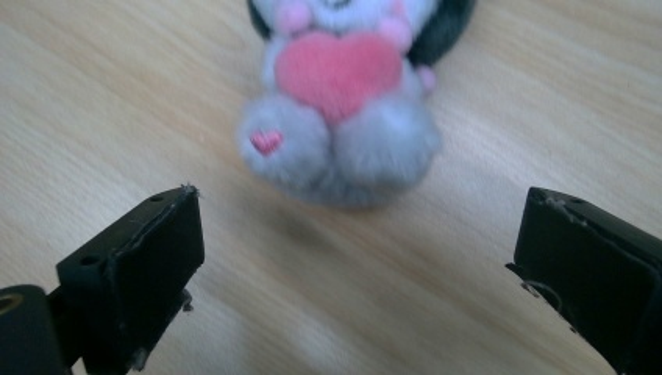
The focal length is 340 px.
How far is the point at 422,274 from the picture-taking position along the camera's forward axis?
0.12 m

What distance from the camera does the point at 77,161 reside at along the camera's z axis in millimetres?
129

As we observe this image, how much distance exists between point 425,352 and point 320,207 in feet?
0.20

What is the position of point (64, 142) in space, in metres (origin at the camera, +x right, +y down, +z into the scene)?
(-0.103, -0.017, 0.130)

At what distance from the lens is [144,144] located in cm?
13.0

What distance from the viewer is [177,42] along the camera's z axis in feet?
0.45

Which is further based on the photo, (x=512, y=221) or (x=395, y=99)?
(x=512, y=221)

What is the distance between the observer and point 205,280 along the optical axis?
0.399 feet

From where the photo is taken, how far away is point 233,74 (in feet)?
0.44

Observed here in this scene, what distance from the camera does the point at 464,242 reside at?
0.12m

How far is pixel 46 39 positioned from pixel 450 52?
0.17m

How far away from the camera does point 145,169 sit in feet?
0.42

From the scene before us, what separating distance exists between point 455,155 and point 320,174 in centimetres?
6.7

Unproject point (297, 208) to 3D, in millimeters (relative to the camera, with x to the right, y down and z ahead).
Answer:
(-12, 8, 126)

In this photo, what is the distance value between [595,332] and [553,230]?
2.1cm

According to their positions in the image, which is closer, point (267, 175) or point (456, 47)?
point (267, 175)

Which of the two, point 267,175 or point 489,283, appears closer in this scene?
point 267,175

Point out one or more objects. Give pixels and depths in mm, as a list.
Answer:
- toy (344,102): 81 mm
